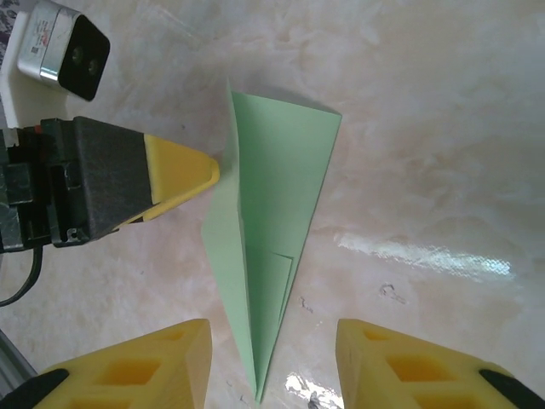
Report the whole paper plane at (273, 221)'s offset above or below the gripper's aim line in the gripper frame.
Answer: Move 1.3 inches down.
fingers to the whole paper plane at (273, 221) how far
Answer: My estimate: 5.2 inches.
